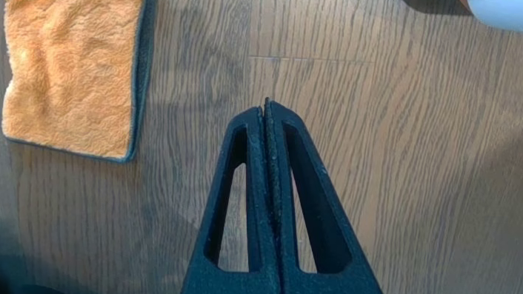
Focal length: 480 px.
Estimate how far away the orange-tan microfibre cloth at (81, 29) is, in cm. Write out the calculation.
True size ≈ 13.9 cm
Edge pixels: (5, 20), (152, 39)
Size in pixels = √((152 − 5)² + (39 − 20)²) = 148 px
Distance = focal length × true size ÷ size in pixels = 480 × 13.9 ÷ 148 = 45.1 cm
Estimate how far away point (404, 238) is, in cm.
54.4
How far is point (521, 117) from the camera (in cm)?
49.6
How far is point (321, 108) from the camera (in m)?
0.489
